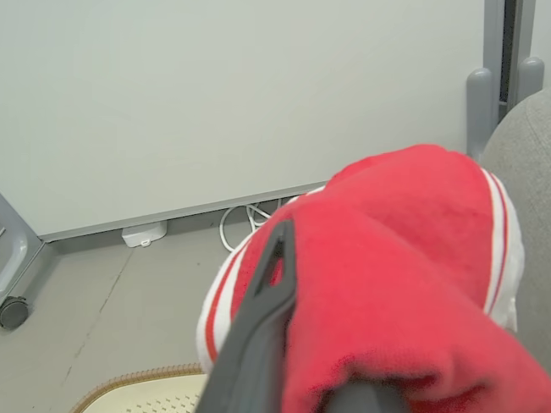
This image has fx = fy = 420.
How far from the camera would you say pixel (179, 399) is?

20 in

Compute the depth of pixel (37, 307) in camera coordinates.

35 in

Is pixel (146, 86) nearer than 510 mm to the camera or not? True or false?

false

